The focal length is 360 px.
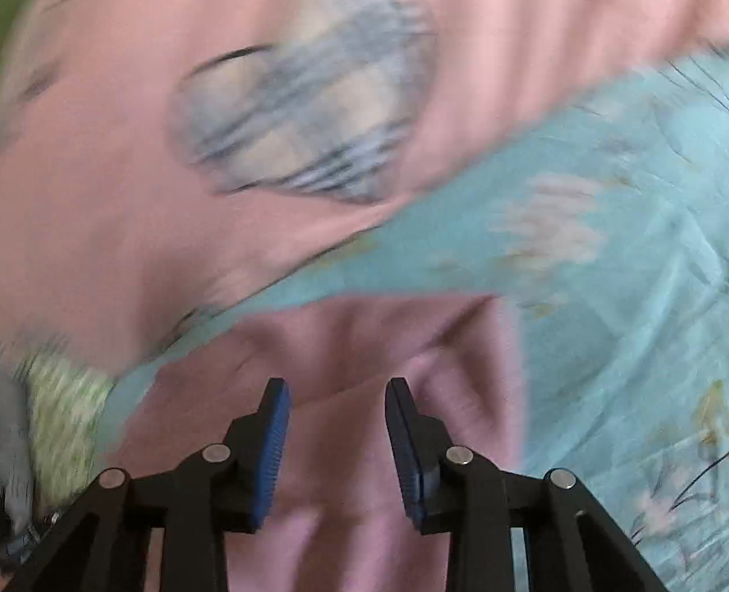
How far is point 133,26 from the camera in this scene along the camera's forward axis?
160 mm

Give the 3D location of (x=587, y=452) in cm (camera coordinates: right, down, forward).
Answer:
(11.0, 7.5, 13.6)

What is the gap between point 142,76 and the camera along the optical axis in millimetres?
191

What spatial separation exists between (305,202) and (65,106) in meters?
0.239

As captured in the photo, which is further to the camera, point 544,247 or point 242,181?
point 242,181

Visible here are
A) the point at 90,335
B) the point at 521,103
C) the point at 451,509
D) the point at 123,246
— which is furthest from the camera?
the point at 90,335

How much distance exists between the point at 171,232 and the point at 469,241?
0.264 metres

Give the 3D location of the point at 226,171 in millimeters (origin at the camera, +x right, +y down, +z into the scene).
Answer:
(-112, -103, 266)

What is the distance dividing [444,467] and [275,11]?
26.5cm

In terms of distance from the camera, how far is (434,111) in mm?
243

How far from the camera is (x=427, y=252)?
243mm

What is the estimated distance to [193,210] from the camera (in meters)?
0.287

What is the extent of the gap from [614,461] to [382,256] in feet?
0.683

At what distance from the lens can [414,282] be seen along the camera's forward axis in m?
0.241

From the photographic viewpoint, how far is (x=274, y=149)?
0.848 feet

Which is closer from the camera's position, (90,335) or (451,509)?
(451,509)

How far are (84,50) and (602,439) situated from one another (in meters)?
0.417

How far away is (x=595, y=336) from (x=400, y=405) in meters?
0.120

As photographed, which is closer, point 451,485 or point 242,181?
point 451,485

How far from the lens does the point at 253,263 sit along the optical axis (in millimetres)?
344

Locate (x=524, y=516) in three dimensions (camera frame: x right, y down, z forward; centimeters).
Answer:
(3.9, 5.2, 6.6)

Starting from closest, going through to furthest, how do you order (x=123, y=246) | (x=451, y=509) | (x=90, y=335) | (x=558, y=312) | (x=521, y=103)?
(x=451, y=509) < (x=558, y=312) < (x=521, y=103) < (x=123, y=246) < (x=90, y=335)

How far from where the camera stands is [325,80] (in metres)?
0.222
